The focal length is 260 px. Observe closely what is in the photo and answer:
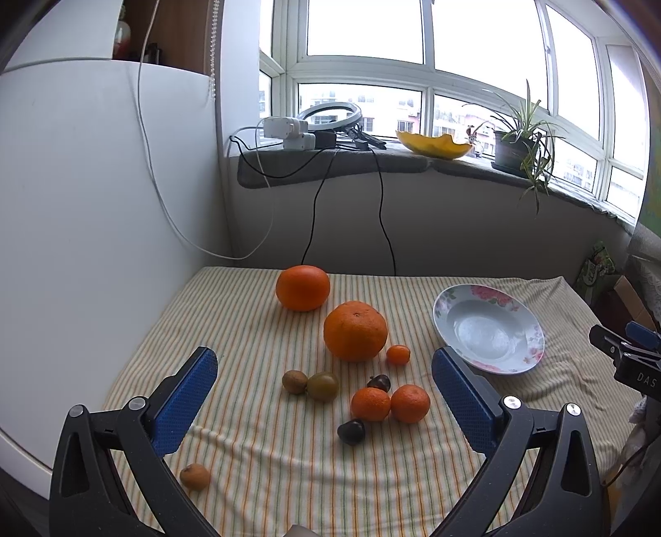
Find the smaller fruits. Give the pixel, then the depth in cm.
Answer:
[390, 403], 21.3 cm

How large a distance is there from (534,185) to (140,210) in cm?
74.9

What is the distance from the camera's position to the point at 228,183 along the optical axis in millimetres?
539

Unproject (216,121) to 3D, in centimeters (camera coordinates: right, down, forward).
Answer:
(-25.5, -33.4, 46.6)

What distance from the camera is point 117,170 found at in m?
0.225

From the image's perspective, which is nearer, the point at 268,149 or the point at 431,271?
the point at 268,149

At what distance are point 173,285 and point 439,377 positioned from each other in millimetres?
424

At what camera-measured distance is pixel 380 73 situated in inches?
37.37

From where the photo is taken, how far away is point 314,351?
29.8cm

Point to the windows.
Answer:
[371,40]

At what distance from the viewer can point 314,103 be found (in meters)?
1.107

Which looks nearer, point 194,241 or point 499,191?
point 194,241

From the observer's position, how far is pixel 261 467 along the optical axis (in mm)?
168

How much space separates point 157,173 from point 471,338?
0.525 metres

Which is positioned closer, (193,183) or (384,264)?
(193,183)

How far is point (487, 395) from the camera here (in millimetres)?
65

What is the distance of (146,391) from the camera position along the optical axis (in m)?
0.217

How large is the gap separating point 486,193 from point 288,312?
52.8 cm

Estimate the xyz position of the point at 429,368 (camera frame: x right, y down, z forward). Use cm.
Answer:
(12.0, 11.9, 27.3)
